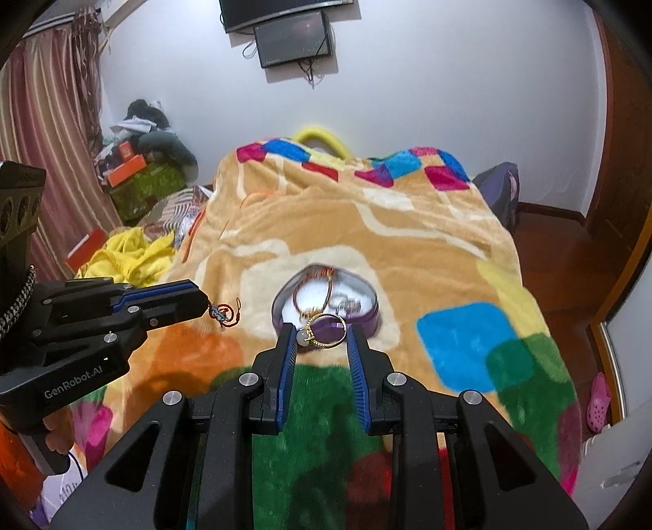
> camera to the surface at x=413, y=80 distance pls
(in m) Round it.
around 0.99m
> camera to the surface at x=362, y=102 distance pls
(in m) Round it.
around 1.16m
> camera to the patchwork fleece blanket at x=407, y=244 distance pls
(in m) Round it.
around 0.32m
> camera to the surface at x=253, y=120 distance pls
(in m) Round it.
around 1.34m
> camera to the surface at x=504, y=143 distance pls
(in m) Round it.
around 1.07m
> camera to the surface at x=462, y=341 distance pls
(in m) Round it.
around 0.20m
